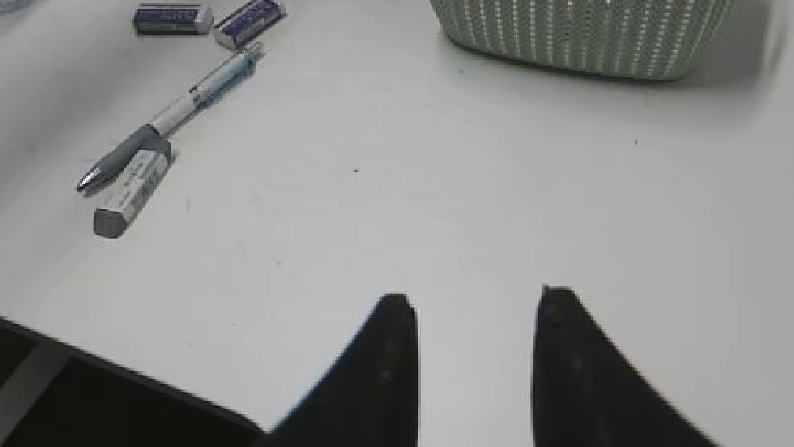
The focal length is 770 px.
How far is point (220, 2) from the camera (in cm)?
54.0
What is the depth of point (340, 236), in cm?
41.4
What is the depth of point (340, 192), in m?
0.43
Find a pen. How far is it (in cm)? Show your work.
Location: (236, 70)
Edges: (77, 188), (263, 49)
Size in pixels = sqrt((263 - 77)^2 + (188 - 49)^2) = 232 px
Actual size ≈ 14.3 cm
Distance from the camera = focal length * actual size / size in pixels = 770 * 14.3 / 232 = 47.5 cm
